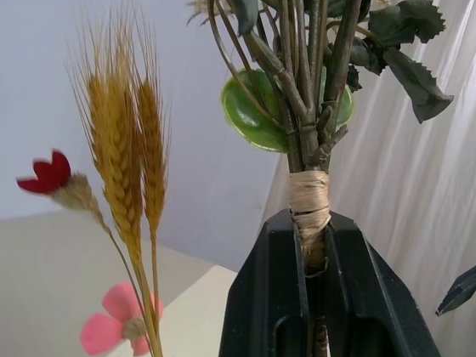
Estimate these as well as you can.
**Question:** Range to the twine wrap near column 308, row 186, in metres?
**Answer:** 0.088 metres

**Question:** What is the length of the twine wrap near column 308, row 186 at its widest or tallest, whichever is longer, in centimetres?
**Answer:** 2.5 centimetres

